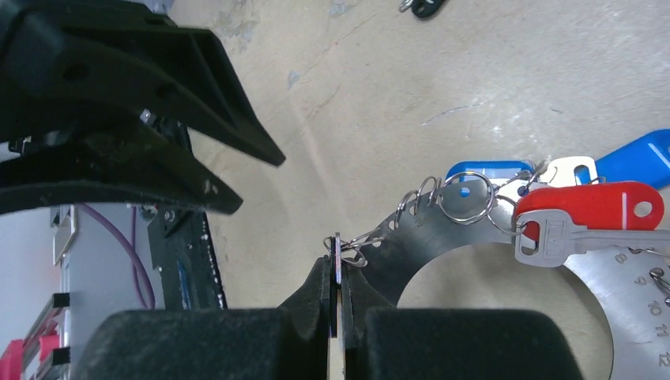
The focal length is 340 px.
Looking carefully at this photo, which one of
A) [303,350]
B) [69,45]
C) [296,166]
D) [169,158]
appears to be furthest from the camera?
[296,166]

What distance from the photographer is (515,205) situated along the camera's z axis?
130 mm

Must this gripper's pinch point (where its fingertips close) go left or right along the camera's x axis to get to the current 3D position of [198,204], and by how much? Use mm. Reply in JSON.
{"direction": "left", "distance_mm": 79}

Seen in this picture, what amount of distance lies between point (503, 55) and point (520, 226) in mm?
114

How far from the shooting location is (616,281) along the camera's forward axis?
4.86 inches

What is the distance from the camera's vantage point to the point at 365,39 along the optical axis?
26.1 cm

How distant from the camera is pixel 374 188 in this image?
239 millimetres

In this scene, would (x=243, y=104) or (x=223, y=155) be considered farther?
(x=223, y=155)

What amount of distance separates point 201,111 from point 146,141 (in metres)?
0.065

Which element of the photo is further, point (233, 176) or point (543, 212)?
point (233, 176)

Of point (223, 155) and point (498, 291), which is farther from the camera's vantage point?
point (223, 155)

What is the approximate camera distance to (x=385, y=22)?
250 millimetres

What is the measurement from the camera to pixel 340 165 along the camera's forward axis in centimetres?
26.2

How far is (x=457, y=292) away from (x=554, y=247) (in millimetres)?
80

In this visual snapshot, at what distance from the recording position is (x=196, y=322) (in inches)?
1.34

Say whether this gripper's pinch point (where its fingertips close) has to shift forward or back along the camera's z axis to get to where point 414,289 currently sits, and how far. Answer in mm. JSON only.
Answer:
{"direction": "forward", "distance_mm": 62}

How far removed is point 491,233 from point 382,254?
4.5 centimetres

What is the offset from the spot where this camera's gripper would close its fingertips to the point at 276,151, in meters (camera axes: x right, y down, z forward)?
(-0.034, -0.050, 0.042)

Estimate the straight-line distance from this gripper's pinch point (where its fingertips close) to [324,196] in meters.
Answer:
0.124

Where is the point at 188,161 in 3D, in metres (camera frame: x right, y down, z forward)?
(-0.093, -0.020, 0.208)

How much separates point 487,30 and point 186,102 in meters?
0.171

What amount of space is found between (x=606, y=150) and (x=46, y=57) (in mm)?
216

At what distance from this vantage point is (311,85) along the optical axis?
0.969ft

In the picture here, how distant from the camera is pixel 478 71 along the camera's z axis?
0.658 feet

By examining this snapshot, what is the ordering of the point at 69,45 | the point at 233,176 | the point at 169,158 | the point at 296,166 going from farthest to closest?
the point at 233,176 > the point at 296,166 > the point at 169,158 > the point at 69,45

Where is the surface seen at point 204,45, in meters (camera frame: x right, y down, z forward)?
(-0.070, -0.076, 0.174)

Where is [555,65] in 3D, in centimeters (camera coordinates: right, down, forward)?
(11.0, -6.6, 17.4)
